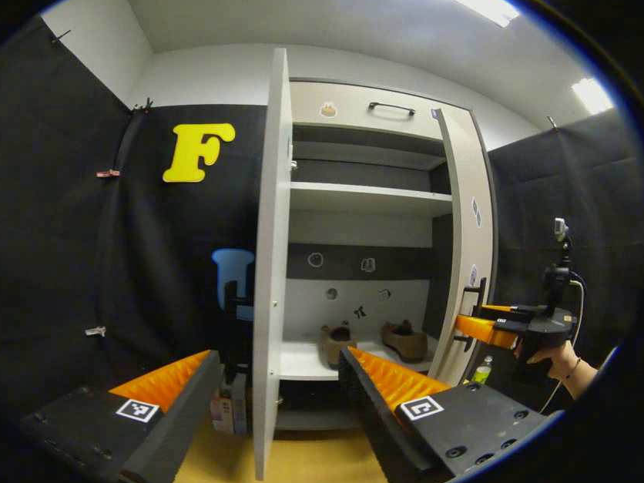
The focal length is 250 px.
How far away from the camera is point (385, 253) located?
77.1cm

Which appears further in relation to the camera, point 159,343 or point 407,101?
point 159,343

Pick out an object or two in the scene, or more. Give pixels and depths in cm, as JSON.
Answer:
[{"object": "cabinet", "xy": [363, 201], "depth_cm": 60.2}]

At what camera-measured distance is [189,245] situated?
0.838m

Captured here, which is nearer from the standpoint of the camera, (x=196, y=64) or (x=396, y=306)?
(x=396, y=306)

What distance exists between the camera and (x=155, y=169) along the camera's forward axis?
813 mm

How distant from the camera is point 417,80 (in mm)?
1341

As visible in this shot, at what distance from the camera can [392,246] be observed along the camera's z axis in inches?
30.51

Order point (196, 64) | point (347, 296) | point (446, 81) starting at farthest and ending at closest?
point (446, 81) > point (196, 64) > point (347, 296)

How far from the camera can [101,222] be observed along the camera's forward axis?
69.3 centimetres

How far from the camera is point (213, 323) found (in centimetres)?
84.5

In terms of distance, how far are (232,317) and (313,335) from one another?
34.5cm

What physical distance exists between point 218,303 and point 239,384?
0.419m

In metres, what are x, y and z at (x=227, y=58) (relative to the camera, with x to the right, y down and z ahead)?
(-0.493, -1.255, 1.004)

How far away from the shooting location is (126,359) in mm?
697

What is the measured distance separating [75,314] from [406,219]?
1.243 m

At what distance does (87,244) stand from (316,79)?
1.016 m

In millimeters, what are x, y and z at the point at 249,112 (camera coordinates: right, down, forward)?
(-304, -666, 940)
